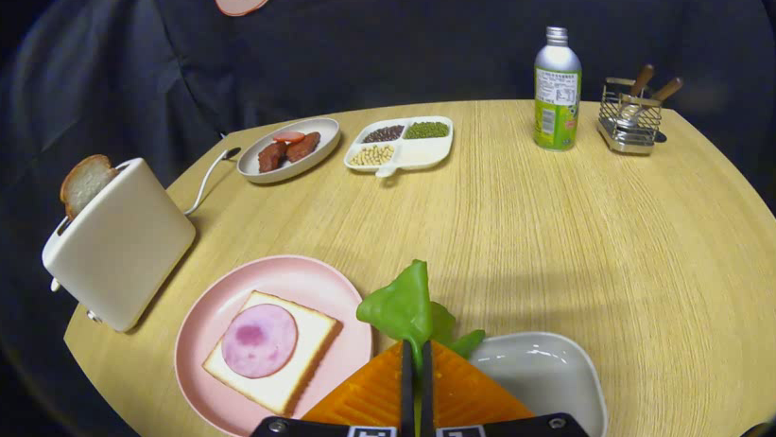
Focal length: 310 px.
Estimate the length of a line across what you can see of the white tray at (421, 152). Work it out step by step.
Real size ≈ 17.1 cm
Edges: (344, 157), (454, 133)
Size in the image = sqrt((454 - 344)^2 + (157 - 133)^2) = 113 px
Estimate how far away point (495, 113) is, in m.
0.495
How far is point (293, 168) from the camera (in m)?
0.446
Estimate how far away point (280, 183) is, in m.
0.459
